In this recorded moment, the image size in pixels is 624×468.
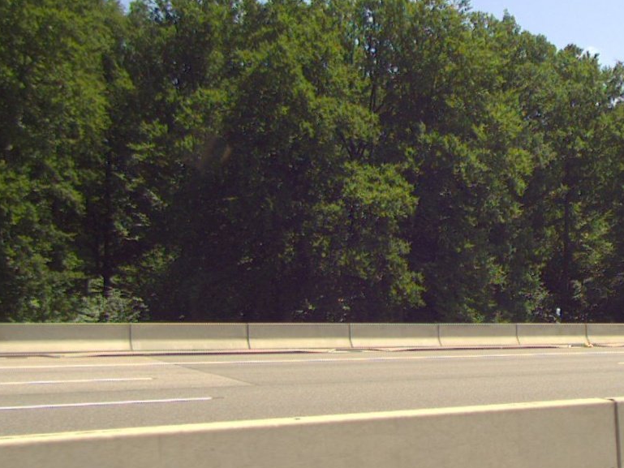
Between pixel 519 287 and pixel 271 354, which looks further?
pixel 519 287

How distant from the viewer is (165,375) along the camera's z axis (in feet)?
51.8

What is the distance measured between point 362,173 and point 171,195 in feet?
36.9

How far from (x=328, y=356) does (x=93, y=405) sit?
1100 cm

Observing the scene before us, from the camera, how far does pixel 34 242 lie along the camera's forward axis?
45.6 m

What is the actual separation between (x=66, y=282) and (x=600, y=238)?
46865mm

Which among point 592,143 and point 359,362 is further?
point 592,143

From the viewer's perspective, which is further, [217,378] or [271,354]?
[271,354]

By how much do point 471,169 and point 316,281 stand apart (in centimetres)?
1211

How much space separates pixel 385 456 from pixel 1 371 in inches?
552

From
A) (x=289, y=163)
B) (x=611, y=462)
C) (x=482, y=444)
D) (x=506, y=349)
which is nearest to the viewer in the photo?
(x=482, y=444)

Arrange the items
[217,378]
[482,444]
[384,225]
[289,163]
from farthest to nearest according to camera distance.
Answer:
[289,163] → [384,225] → [217,378] → [482,444]

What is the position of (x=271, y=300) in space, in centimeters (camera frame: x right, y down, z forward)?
(-219, 360, 4505)

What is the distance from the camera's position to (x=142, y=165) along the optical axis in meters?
51.4

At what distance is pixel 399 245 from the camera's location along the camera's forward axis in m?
44.4

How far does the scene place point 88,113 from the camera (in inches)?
1760

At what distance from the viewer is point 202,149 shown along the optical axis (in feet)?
142

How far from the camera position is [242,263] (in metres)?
56.2

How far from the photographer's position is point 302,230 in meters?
43.2

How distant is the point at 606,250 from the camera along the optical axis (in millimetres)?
71253

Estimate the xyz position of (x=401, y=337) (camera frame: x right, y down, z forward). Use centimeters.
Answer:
(309, 337, 2693)

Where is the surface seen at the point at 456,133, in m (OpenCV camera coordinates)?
(9.28, -6.14, 50.81)

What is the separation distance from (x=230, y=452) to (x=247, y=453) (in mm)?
95
